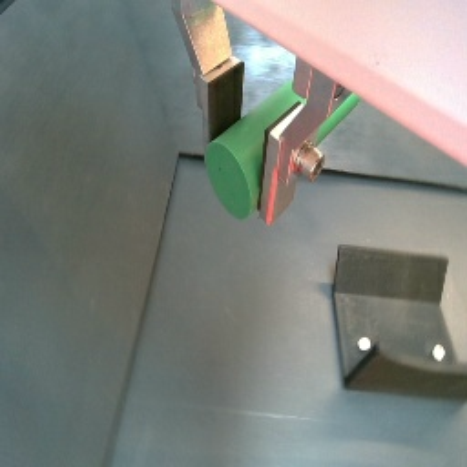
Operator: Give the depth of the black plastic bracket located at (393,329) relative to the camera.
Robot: around 11.8 inches
